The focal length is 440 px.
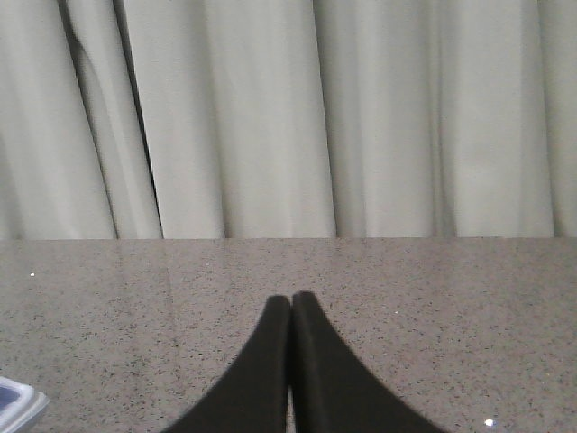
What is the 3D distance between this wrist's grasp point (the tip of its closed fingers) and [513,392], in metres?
0.28

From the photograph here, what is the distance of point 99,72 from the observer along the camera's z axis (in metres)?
0.62

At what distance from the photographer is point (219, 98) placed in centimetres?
63.2

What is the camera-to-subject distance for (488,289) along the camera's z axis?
469mm

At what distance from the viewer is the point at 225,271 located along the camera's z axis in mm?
547

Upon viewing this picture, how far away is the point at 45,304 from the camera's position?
497 mm

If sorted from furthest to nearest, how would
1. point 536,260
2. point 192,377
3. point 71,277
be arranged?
point 71,277
point 536,260
point 192,377

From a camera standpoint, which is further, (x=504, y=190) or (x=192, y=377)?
(x=504, y=190)

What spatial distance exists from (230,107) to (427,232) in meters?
0.33

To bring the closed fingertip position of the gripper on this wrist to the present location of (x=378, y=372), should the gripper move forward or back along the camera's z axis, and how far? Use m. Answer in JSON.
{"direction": "forward", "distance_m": 0.238}

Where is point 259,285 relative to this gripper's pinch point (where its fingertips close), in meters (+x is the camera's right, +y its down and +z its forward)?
(-0.038, 0.059, 0.391)

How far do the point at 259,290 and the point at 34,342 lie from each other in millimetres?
223

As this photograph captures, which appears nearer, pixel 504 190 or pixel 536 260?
pixel 536 260

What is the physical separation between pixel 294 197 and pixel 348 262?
0.13 metres

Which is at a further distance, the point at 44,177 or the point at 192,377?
the point at 44,177

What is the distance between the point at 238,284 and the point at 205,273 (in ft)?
0.19

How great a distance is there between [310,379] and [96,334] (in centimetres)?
41.6

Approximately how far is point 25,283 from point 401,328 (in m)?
0.45

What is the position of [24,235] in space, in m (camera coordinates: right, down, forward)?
(-0.433, 0.047, 0.722)

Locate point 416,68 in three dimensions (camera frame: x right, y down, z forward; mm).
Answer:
(157, -175, 560)

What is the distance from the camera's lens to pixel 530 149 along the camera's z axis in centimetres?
56.1

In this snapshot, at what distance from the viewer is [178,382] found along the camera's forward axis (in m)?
0.36

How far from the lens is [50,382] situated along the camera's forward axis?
0.37 metres

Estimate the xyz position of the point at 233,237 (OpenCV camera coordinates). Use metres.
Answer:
(-0.090, 0.047, 0.683)

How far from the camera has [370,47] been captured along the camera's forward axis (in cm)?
55.1

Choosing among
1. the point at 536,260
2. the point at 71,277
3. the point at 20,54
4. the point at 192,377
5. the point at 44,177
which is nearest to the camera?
the point at 192,377

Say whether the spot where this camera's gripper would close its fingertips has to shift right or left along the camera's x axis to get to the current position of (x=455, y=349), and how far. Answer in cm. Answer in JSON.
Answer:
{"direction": "right", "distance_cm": 13.8}
